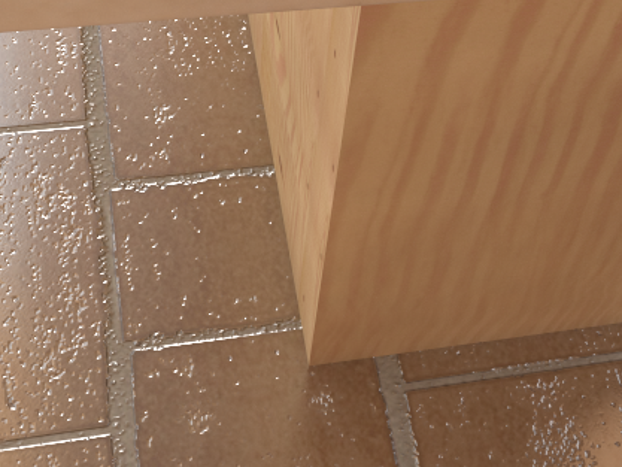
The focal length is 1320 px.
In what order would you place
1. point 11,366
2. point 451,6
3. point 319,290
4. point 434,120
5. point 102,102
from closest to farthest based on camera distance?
point 451,6, point 434,120, point 319,290, point 11,366, point 102,102

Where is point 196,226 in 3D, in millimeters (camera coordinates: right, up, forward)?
(-174, 13, 2054)

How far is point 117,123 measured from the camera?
2.14 meters

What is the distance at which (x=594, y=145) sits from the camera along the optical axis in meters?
1.55

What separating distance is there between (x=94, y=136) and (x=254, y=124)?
0.25m

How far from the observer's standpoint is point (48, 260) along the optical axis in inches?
79.1

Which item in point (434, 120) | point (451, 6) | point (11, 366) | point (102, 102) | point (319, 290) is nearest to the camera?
point (451, 6)

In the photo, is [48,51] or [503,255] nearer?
[503,255]

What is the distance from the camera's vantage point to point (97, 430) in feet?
6.17

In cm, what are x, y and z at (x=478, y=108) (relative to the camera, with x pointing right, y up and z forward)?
(18, 14, 144)

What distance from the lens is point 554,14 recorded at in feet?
4.32

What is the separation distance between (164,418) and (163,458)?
0.19 ft

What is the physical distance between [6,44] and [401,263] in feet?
2.82

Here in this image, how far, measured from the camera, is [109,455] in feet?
6.11

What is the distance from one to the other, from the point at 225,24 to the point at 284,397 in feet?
2.25

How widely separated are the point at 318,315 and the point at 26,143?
0.60 m

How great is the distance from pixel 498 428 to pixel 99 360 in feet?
1.89

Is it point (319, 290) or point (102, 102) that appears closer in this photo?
point (319, 290)

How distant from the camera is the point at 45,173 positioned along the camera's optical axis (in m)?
2.08

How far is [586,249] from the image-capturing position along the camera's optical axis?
1781mm

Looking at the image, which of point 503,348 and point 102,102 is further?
point 102,102

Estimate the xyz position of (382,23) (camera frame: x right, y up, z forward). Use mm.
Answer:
(70, 206, 1286)

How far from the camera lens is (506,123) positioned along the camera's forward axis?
1.48 meters
